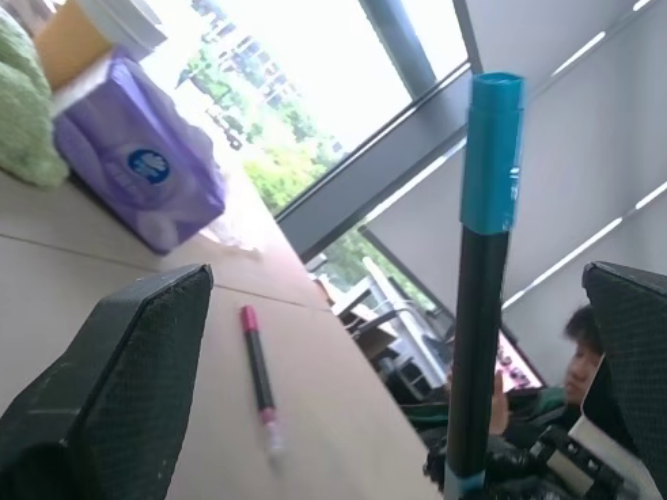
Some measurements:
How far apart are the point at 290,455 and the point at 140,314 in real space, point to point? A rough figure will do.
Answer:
They're about 12 inches apart.
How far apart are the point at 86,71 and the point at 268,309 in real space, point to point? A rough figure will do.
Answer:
They're about 10 inches apart.
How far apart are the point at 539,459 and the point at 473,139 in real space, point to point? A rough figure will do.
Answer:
They're about 6 inches apart.
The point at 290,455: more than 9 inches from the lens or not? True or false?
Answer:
true
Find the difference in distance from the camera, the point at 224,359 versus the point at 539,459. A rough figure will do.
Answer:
6 inches behind.
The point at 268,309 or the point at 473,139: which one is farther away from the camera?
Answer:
Probably the point at 268,309.
